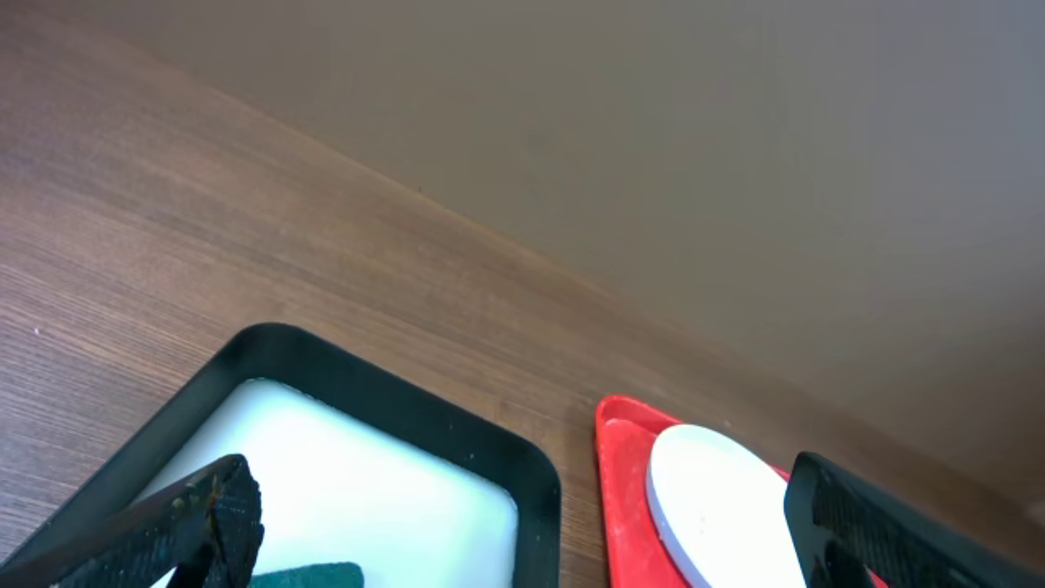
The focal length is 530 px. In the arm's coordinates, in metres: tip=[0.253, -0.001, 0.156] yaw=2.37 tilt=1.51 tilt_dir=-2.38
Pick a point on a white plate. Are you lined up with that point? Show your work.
White plate: pixel (717, 510)
Where the gripper would land if it went straight down: below the image
Offset right in the image ≈ 0.266 m
Offset up in the image ≈ 0.203 m
Image right, in the arm's axes = (cos(yaw), sin(yaw)) = (cos(2.37), sin(2.37)) = (-0.717, 0.697)
Image up, in the arm's axes = (-sin(yaw), cos(yaw)) = (-0.697, -0.717)
Move = offset right × image right + offset up × image up = 0.266 × (-0.717, 0.697) + 0.203 × (-0.697, -0.717) = (-0.332, 0.040) m
Target = tip + move = (0.253, -0.001) + (-0.332, 0.040) = (-0.079, 0.039) m
Length of the move = √((-0.332)² + 0.040²) = 0.334 m
Lined up (within 0.02 m)? 0.334 ≥ 0.02, so no
